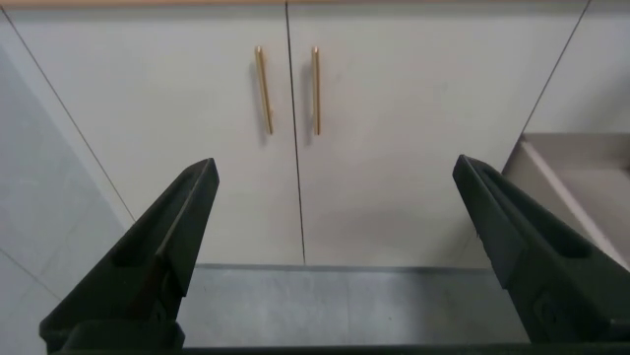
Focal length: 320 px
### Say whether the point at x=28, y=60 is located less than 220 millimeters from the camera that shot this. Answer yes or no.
No

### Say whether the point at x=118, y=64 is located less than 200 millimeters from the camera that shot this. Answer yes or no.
No

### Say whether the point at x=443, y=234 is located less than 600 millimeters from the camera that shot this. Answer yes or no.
No

